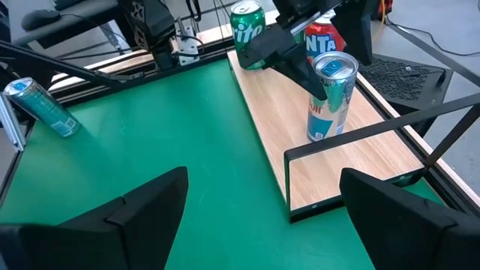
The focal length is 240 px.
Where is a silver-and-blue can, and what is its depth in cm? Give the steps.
Location: (25, 92)
Endpoints: (35, 117), (51, 96)
Size in the image = √((51 - 35)² + (117 - 96)²) = 26 px
Real size ≈ 5.3 cm
Distance from the camera = focal length × real size / size in the image = 240 × 5.3 / 26 = 48.9 cm
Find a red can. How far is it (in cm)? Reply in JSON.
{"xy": [324, 40], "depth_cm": 38.0}
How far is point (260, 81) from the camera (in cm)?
49.1
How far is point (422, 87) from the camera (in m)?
0.827
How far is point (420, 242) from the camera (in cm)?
6.5
